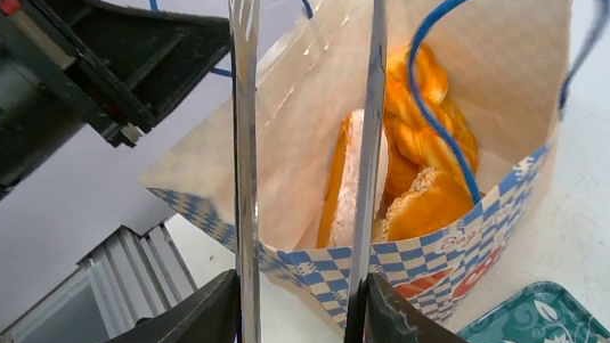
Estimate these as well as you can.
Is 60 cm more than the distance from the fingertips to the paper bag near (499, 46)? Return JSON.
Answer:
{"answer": true}
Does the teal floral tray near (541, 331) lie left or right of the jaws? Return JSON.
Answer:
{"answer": "right"}
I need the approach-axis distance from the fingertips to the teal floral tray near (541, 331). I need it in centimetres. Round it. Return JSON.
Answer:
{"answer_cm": 12}
